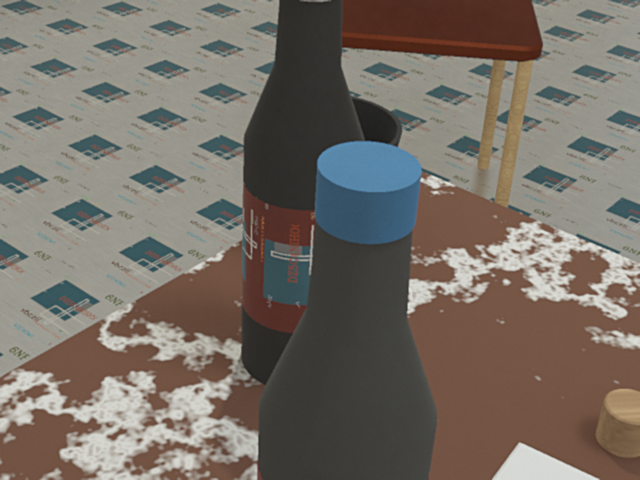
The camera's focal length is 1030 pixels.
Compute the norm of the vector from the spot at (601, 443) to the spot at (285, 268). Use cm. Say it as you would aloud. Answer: nineteen centimetres
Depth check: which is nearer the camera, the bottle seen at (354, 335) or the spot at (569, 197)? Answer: the bottle seen at (354, 335)
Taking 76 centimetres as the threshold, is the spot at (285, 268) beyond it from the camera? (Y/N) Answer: N
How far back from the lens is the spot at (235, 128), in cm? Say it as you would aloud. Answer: two hundred fifty-two centimetres
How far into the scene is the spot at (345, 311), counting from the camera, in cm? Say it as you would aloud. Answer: thirty centimetres
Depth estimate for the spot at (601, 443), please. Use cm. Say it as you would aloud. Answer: fifty-three centimetres
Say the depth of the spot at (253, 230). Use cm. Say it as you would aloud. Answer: fifty-one centimetres
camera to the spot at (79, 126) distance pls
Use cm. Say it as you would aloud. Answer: two hundred forty-nine centimetres
